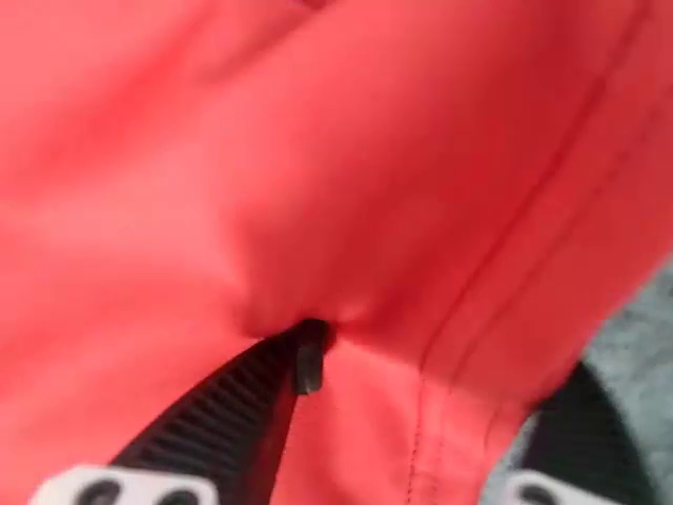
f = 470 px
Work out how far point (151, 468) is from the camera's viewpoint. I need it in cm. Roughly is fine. 8 cm.
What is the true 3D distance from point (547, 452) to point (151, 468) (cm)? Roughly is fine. 7 cm.
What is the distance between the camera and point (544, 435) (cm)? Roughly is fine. 9 cm.
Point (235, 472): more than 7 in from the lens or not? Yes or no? No.
